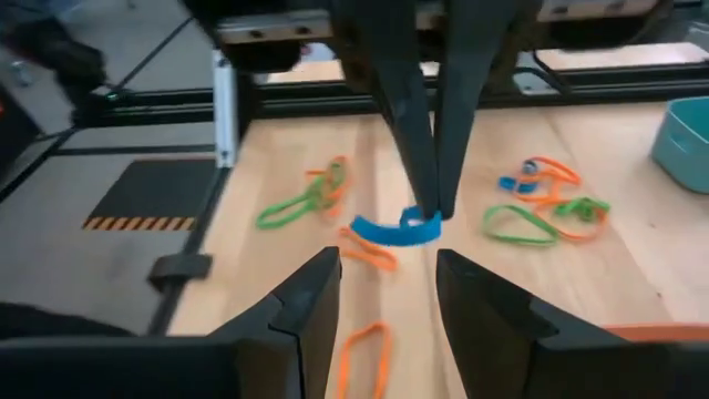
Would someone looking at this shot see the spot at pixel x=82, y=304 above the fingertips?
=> no
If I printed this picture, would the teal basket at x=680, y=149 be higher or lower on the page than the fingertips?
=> higher
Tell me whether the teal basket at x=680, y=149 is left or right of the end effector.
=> right
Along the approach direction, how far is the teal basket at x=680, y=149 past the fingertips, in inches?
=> 10.8 inches
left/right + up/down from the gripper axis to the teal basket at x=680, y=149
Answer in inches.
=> right by 13.1 inches / down by 1.0 inches
